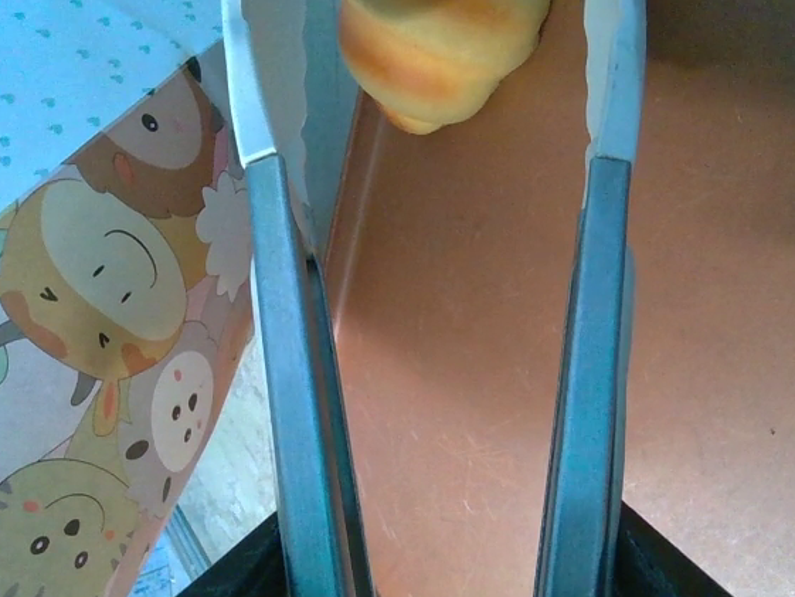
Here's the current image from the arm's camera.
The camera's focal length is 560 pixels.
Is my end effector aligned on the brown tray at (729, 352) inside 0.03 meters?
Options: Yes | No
No
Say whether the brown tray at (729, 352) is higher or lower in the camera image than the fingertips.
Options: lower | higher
higher
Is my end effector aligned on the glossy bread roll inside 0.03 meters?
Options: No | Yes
No
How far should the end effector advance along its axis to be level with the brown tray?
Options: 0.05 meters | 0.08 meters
0.05 meters
